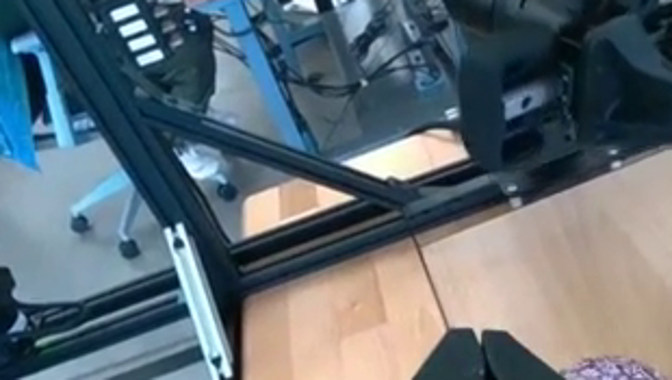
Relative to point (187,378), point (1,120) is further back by 0.31 m.
